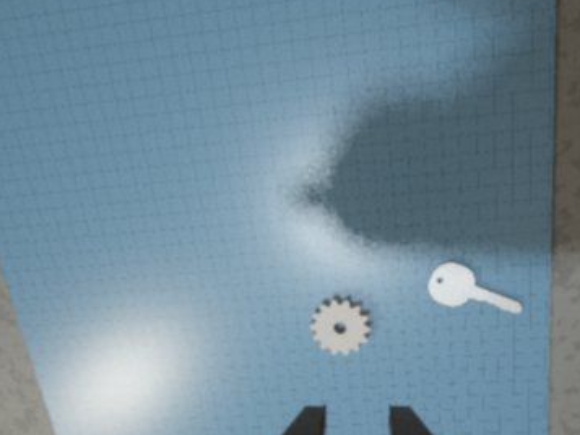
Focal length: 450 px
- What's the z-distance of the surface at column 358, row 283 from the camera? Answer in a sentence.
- The camera is 239 millimeters from the surface at column 358, row 283.
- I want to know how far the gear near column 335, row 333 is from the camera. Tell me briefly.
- Estimated at 239 millimeters.
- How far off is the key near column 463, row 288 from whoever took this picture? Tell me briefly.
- Roughly 222 millimeters.
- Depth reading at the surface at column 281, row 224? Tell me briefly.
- Around 243 millimeters.
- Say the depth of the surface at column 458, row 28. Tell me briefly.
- Roughly 207 millimeters from the viewpoint.
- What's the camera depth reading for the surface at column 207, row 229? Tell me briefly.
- Close to 253 millimeters.
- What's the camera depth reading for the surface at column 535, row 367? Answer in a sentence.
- The surface at column 535, row 367 sits about 224 millimeters away.
